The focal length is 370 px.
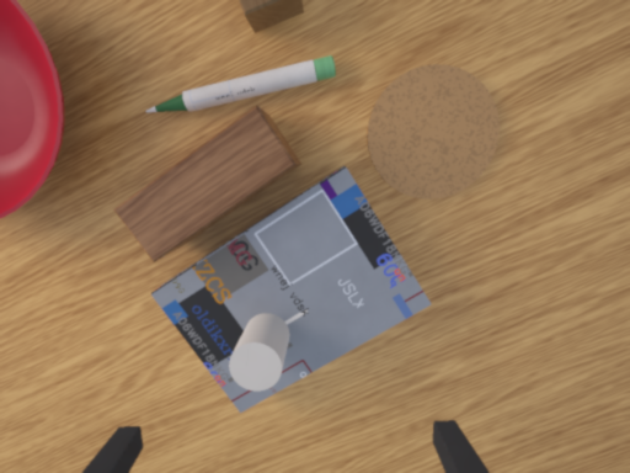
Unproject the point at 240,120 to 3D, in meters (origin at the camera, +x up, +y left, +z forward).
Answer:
(0.074, 0.047, 0.233)

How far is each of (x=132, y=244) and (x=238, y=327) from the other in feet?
0.382

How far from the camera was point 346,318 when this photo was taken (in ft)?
0.913

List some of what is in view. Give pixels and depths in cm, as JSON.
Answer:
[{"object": "cylinder", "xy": [260, 352], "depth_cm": 23.6}, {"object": "marker", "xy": [250, 85], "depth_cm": 26.7}, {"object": "book", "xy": [297, 281], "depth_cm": 27.4}, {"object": "block", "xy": [208, 184], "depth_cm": 24.2}]

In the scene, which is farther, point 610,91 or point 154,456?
point 154,456

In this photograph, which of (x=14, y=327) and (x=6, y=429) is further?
(x=6, y=429)

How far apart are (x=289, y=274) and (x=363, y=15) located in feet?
0.644

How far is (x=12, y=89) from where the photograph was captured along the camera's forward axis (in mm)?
285

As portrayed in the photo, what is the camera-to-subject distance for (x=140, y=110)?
0.288 metres

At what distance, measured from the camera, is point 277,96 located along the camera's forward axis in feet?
0.925

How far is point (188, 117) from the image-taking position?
0.288m

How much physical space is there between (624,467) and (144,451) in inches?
17.36

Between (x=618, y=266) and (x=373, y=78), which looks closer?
(x=373, y=78)

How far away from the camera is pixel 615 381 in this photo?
1.039 feet

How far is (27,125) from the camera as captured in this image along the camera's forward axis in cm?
29.0

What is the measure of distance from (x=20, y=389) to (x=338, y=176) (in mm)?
353

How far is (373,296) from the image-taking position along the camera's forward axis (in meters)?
0.274

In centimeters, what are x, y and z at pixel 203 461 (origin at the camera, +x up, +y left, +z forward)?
(-21.2, 10.5, 34.9)
